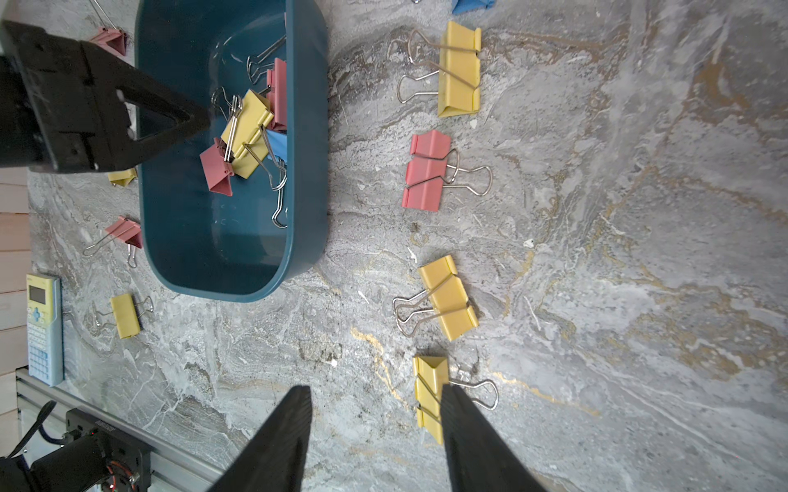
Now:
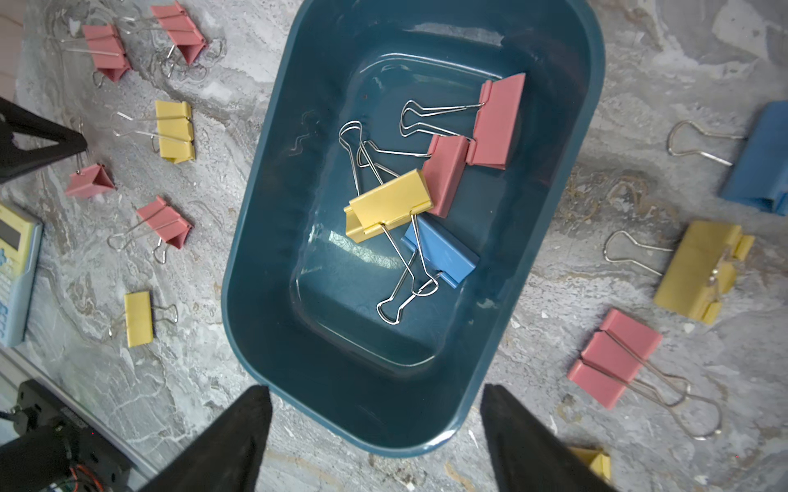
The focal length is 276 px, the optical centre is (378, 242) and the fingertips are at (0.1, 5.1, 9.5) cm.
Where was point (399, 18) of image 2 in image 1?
[215, 3]
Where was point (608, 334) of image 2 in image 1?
[417, 156]
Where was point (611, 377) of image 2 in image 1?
[429, 189]
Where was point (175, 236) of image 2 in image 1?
[132, 237]
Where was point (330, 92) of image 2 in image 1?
[199, 81]
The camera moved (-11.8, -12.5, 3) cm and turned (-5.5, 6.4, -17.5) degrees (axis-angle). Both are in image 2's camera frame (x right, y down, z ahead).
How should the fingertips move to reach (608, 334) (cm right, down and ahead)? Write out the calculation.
Match in image 1: (417, 156)
Lens distortion: small
With the camera's turn undone = (417, 156) rotated by (5.5, -6.4, 17.5) degrees = (416, 139)
Parallax in y = 139 − 334 = -195 px
Pixels from centre = 139 − 242 = -103 px
Depth = (focal length × move down − pixels from centre × move ahead) ÷ parallax = (276 × (-12.5) − (-103) × 3) ÷ (-195) = (-3450 − (-309)) ÷ (-195) = -3141 ÷ (-195) = 16.1 cm
Right of the camera ≈ 13.5 cm
Down from the camera ≈ 5.0 cm
Offset = (right, down, depth) − fingertips = (13.5, 5.0, 16.1) − (0.1, 5.1, 9.5) = (13.4, -0.1, 6.6) cm
If I closed now, would that point be between the fingertips? no
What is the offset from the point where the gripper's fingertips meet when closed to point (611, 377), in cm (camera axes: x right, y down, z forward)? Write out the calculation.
Match in image 1: (429, 189)
Lens distortion: small
With the camera's turn undone = (429, 189) rotated by (5.5, -6.4, 17.5) degrees = (416, 176)
Parallax in y = 176 − 377 = -201 px
Pixels from centre = 176 − 242 = -66 px
Depth = (focal length × move down − pixels from centre × move ahead) ÷ parallax = (276 × (-12.5) − (-66) × 3) ÷ (-201) = (-3450 − (-198)) ÷ (-201) = -3252 ÷ (-201) = 16.2 cm
Right of the camera ≈ 13.8 cm
Down from the camera ≈ 7.4 cm
Offset = (right, down, depth) − fingertips = (13.8, 7.4, 16.2) − (0.1, 5.1, 9.5) = (13.7, 2.3, 6.7) cm
If I closed now, would that point be between the fingertips? no
